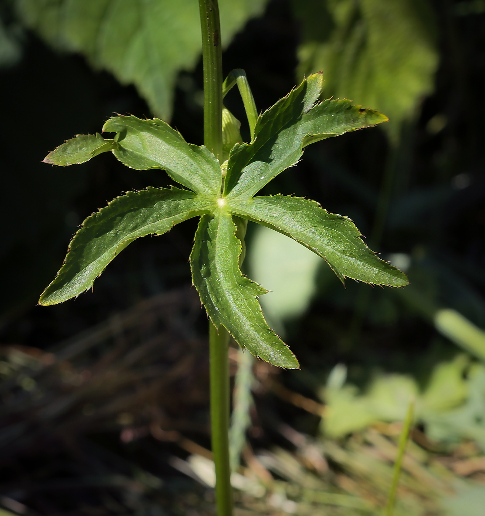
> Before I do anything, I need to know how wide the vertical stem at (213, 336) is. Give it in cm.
0.3 centimeters
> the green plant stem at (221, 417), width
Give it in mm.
4 millimeters
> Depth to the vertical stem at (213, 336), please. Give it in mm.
173 millimeters
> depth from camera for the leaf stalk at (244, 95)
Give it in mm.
164 millimeters
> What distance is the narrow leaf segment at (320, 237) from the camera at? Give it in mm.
160 millimeters
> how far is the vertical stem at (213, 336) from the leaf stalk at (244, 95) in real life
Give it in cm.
5.4 centimeters
